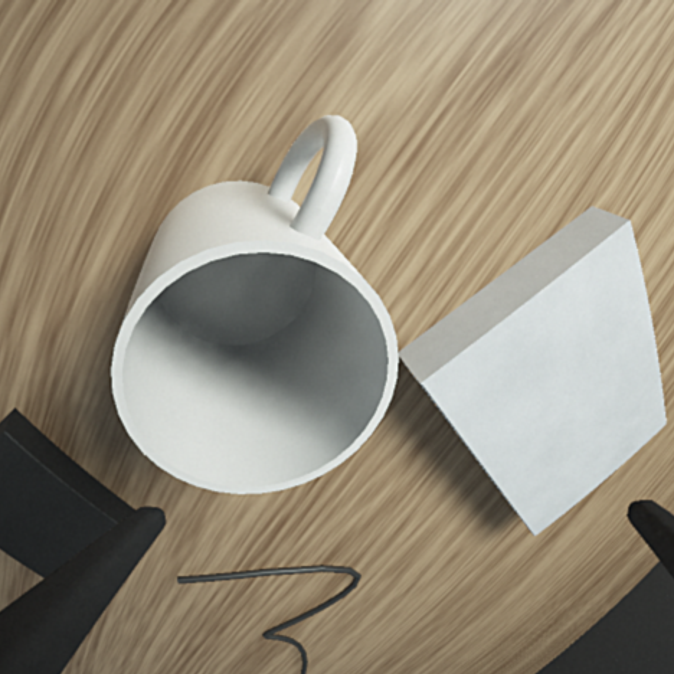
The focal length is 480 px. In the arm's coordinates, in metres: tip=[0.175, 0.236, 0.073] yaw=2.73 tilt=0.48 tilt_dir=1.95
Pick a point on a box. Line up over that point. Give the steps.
Box: at (550, 367)
Going straight down, the gripper lands at: (282, 284)
Offset right in the picture: about 0.144 m
Offset up in the picture: about -0.064 m
Picture right, in the arm's axes = (cos(yaw), sin(yaw)) = (cos(2.73), sin(2.73)) = (-0.916, 0.400)
Picture up, in the arm's axes = (-sin(yaw), cos(yaw)) = (-0.400, -0.916)
Move = offset right * picture right + offset up * picture up = 0.144 * (-0.916, 0.400) + (-0.064) * (-0.400, -0.916) = (-0.106, 0.116) m
Goal = tip + move = (0.175, 0.236) + (-0.106, 0.116) = (0.069, 0.352) m
Length of the move = sqrt((-0.106)^2 + 0.116^2) = 0.157 m
Lined up to begin with (within 0.02 m)? 0.157 >= 0.02, so no
